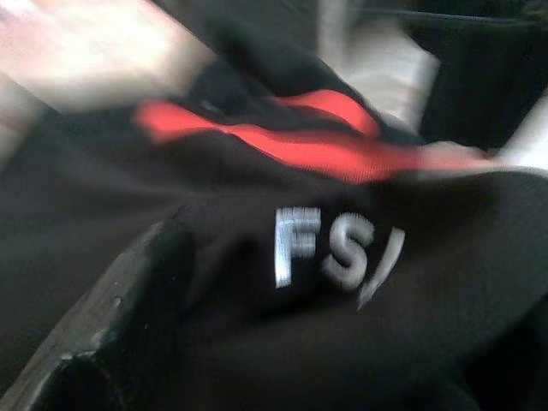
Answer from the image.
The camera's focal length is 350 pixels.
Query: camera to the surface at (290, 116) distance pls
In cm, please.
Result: 15.8cm
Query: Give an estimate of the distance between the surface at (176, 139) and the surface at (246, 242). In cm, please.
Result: 6.6cm
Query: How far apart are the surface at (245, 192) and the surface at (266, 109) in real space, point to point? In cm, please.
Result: 6.4cm
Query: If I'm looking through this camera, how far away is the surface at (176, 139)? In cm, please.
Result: 14.5cm
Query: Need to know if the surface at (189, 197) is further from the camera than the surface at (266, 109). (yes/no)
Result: No
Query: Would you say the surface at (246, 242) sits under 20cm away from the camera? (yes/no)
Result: Yes
